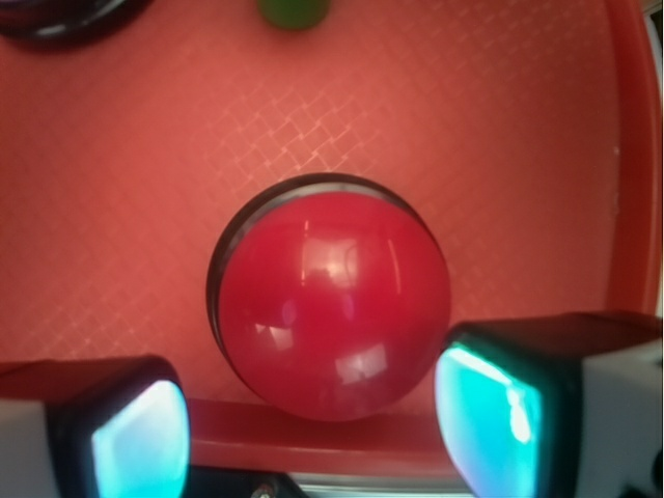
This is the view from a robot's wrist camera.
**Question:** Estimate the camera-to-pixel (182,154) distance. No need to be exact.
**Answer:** 126 mm.

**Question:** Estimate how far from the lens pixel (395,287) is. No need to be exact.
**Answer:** 96 mm.

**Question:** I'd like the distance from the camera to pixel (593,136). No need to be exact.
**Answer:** 139 mm.

